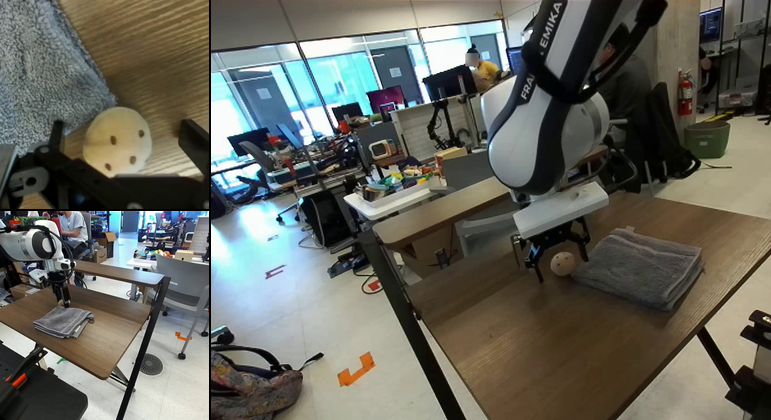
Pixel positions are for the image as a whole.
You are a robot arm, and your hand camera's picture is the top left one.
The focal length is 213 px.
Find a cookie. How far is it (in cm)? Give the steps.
Position in the image: (117, 139)
Endpoints: (88, 127), (149, 156)
Size in the image = sqrt((149 - 88)^2 + (156 - 127)^2) = 68 px
Actual size ≈ 4.9 cm
Distance = focal length * actual size / size in the image = 213 * 4.9 / 68 = 15.3 cm
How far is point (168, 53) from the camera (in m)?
0.148
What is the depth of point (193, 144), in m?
0.142
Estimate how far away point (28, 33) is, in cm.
14.6
